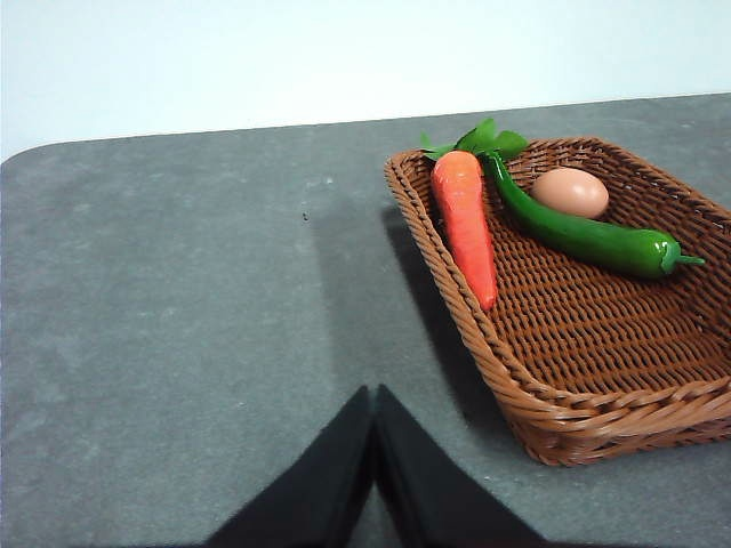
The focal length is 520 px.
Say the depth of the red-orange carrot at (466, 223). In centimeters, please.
35.7cm, roughly.

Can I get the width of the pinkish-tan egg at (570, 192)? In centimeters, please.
Probably around 5.8cm.

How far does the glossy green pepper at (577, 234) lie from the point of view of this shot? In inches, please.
14.6in.

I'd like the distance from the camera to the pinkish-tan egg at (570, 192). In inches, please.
Its depth is about 15.9in.

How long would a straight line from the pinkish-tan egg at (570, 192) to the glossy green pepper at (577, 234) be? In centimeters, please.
Somewhere around 5.0cm.

